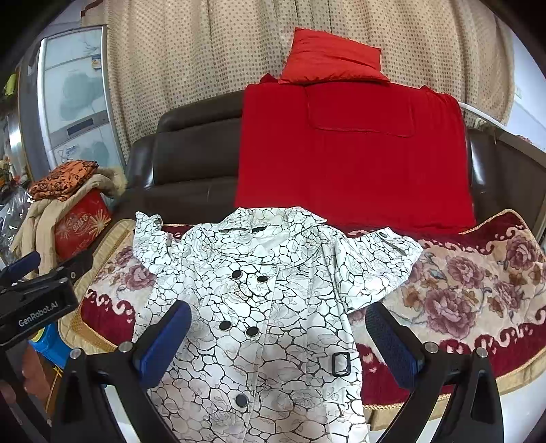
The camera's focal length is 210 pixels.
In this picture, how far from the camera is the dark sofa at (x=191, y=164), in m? 0.702 metres.
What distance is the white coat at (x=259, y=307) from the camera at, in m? 0.375 metres.
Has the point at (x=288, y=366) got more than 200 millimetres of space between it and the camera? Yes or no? Yes.
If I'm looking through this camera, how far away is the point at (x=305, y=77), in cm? 56.3 centimetres.
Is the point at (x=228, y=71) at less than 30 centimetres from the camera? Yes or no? No.
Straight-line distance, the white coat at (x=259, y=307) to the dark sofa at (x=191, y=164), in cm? 59.5 centimetres.
